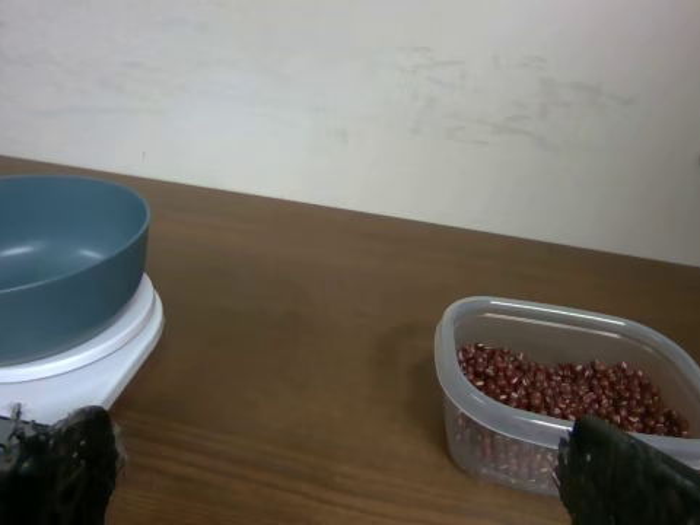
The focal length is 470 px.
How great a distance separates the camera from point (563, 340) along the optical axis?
33.4 centimetres

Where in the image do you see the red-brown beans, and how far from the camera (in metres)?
[560,393], 0.304 metres

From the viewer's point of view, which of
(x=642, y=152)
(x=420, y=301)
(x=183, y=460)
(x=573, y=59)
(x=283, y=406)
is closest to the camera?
(x=183, y=460)

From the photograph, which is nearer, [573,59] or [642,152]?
[573,59]

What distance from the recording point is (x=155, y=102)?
599mm

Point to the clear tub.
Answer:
(506, 449)

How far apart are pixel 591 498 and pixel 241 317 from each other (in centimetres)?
34.8

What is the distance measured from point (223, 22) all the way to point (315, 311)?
36.1cm

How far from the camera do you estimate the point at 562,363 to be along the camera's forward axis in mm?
336

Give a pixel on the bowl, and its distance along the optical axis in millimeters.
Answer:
(8,270), 348 millimeters

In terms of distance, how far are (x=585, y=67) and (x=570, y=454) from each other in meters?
0.535

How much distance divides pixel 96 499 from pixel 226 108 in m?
0.566

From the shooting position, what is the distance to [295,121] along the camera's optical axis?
58.7 centimetres

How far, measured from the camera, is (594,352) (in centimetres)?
33.2

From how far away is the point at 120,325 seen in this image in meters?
0.313

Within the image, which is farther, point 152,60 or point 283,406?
point 152,60

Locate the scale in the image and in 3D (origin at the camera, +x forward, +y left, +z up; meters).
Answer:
(115, 343), at (0.307, 0.153, -0.053)

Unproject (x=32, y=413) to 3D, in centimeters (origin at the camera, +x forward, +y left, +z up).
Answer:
(26.7, 18.2, -8.7)

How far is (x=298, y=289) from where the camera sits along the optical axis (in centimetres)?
45.3

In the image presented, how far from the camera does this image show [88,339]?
0.291 m

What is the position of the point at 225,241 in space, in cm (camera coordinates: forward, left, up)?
(52.0, 13.7, 2.3)
